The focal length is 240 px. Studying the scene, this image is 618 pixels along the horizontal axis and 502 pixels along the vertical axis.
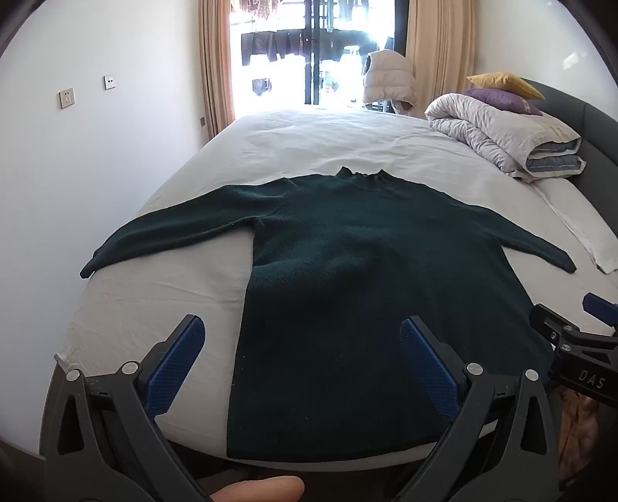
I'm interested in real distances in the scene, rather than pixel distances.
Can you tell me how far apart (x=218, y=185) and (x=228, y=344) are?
388 millimetres

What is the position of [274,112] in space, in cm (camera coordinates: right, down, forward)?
(-16.0, -77.3, 119.7)

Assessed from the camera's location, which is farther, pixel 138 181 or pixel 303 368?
pixel 138 181

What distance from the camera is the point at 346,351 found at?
0.802 feet

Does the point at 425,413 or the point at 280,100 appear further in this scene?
the point at 280,100

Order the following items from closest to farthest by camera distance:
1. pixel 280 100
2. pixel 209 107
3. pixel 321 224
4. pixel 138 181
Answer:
pixel 321 224, pixel 138 181, pixel 209 107, pixel 280 100

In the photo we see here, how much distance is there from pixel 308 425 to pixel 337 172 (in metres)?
0.558

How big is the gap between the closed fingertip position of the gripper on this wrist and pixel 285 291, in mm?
170

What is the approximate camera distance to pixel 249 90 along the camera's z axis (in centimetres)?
295.8

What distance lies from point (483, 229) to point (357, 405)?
0.452 metres

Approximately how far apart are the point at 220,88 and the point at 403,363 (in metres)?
2.594

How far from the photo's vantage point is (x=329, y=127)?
96.2 centimetres

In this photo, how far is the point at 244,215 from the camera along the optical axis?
42.9 centimetres

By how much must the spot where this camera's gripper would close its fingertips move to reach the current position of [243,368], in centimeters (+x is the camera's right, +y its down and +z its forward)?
(-6.3, 9.3, 9.8)

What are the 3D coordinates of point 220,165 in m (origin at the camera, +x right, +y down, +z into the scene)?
(-0.231, -0.235, 0.619)

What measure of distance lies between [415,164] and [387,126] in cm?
54.6

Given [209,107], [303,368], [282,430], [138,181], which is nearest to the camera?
[282,430]

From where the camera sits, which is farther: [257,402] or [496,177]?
[496,177]

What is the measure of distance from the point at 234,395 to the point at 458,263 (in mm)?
391

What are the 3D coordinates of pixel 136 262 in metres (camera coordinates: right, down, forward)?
(-0.287, 0.023, 0.343)

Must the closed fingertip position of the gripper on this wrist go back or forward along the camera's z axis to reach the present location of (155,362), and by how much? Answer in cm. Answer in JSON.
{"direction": "back", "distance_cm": 6.2}

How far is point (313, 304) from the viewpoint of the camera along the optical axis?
29.0cm

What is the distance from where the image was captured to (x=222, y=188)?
1.630 ft

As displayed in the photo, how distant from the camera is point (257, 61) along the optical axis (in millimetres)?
2695

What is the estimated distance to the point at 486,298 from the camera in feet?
0.960

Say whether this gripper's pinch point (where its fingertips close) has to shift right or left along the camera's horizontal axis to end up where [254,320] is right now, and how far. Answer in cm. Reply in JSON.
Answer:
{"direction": "left", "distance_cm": 5.6}

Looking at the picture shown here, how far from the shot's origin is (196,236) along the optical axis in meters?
0.385
